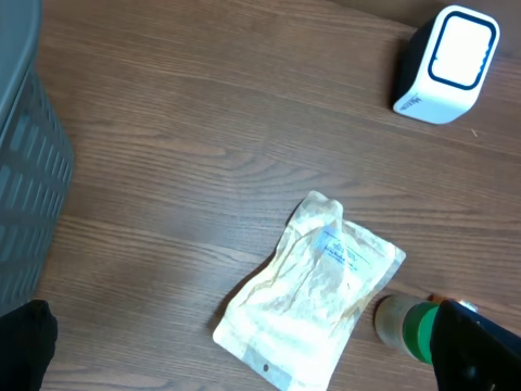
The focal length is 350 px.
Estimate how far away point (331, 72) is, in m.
0.493
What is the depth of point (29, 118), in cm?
24.2
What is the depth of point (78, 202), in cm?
42.1
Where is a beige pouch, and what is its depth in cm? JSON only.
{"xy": [314, 288], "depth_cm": 41.9}
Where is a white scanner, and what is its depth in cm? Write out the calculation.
Pixel: (448, 63)
Edge pixels: (404, 50), (485, 79)
Size in pixels = √((485 − 404)² + (79 − 50)²) = 86 px
True size ≈ 10.9 cm
Distance from the camera = focal length × true size / size in pixels = 350 × 10.9 / 86 = 44.4 cm
